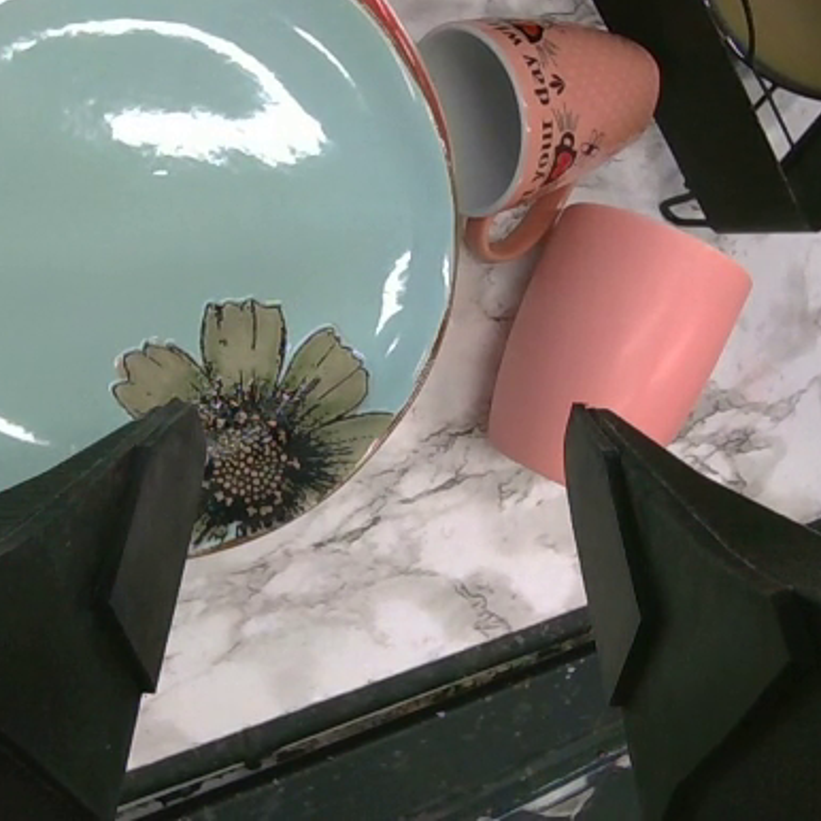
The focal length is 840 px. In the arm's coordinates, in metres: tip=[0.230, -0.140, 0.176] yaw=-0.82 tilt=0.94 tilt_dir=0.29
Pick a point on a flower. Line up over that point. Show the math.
Flower: pixel (288, 437)
Spot straight below the gripper: (178, 356)
Offset right in the picture ≈ 0.036 m
Offset up in the picture ≈ -0.029 m
Picture right, in the arm's axes = (cos(yaw), sin(yaw)) = (cos(-0.82), sin(-0.82)) = (0.682, -0.731)
Picture up, in the arm's axes = (-sin(yaw), cos(yaw)) = (0.731, 0.682)
Move = offset right × picture right + offset up × picture up = 0.036 × (0.682, -0.731) + (-0.029) × (0.731, 0.682) = (0.003, -0.046) m
Target = tip + move = (0.230, -0.140) + (0.003, -0.046) = (0.233, -0.186) m
Length of the move = √(0.003² + (-0.046)²) = 0.046 m
Lined up before moving (within 0.02 m)? 0.046 ≥ 0.02, so no
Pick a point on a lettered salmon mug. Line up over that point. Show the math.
Lettered salmon mug: pixel (543, 98)
Spot straight below the gripper: (178, 356)
Offset right in the picture ≈ 0.110 m
Offset up in the picture ≈ 0.084 m
Picture right, in the arm's axes = (cos(yaw), sin(yaw)) = (cos(-0.82), sin(-0.82)) = (0.682, -0.731)
Picture up, in the arm's axes = (-sin(yaw), cos(yaw)) = (0.731, 0.682)
Move = offset right × picture right + offset up × picture up = 0.110 × (0.682, -0.731) + 0.084 × (0.731, 0.682) = (0.136, -0.023) m
Target = tip + move = (0.230, -0.140) + (0.136, -0.023) = (0.366, -0.163) m
Length of the move = √(0.136² + (-0.023)²) = 0.138 m
Lined up before moving (within 0.02 m)? 0.138 ≥ 0.02, so no
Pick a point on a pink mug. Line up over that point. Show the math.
Pink mug: pixel (632, 305)
Spot straight below the gripper: (178, 356)
Offset right in the picture ≈ 0.155 m
Offset up in the picture ≈ 0.014 m
Picture right, in the arm's axes = (cos(yaw), sin(yaw)) = (cos(-0.82), sin(-0.82)) = (0.682, -0.731)
Picture up, in the arm's axes = (-sin(yaw), cos(yaw)) = (0.731, 0.682)
Move = offset right × picture right + offset up × picture up = 0.155 × (0.682, -0.731) + 0.014 × (0.731, 0.682) = (0.116, -0.104) m
Target = tip + move = (0.230, -0.140) + (0.116, -0.104) = (0.346, -0.244) m
Length of the move = √(0.116² + (-0.104)²) = 0.156 m
Lined up before moving (within 0.02 m)? 0.156 ≥ 0.02, so no
